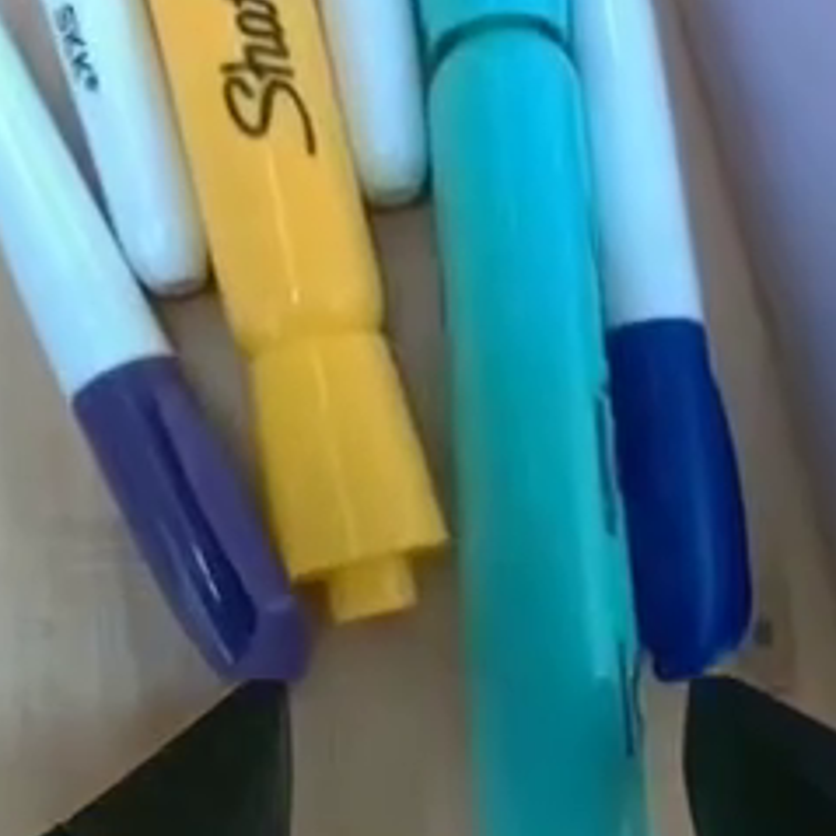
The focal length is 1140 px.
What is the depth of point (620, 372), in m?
0.117
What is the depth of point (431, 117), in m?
0.119
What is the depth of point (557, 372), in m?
0.112
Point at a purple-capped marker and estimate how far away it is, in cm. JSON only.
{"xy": [117, 365], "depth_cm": 11.8}
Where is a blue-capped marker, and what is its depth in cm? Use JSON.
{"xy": [659, 379], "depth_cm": 11.6}
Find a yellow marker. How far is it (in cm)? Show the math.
Pixel: (288, 257)
Edge pixels: (215, 279), (371, 243)
Size in the image = sqrt((371 - 215)**2 + (279 - 243)**2) = 160 px
Real size ~ 1.7 cm
Distance from the camera = focal length * real size / size in the image = 1140 * 1.7 / 160 = 12.1 cm
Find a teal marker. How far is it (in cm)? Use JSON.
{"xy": [533, 449], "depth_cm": 11.1}
